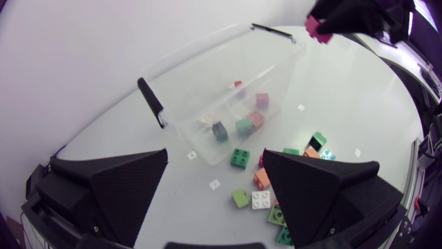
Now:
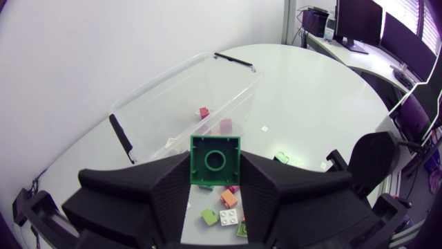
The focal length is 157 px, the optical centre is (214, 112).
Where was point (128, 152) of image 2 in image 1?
[157, 114]
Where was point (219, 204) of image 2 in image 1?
[252, 184]
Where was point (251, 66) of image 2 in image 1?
[290, 36]
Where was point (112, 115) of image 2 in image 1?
[141, 79]
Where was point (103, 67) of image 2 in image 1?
[131, 41]
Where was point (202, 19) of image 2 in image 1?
out of view
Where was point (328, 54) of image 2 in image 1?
[359, 42]
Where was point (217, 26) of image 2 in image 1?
[249, 5]
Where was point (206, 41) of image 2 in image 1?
[238, 20]
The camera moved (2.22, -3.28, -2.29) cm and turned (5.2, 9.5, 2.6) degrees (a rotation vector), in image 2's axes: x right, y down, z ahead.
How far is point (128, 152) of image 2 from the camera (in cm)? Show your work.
In image 1: (157, 114)
Lens distortion: too large to triangulate
Depth by eye: about 18.6 cm
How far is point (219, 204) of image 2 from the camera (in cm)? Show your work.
In image 1: (252, 184)
Lens distortion: too large to triangulate
Depth by eye: about 28.6 cm
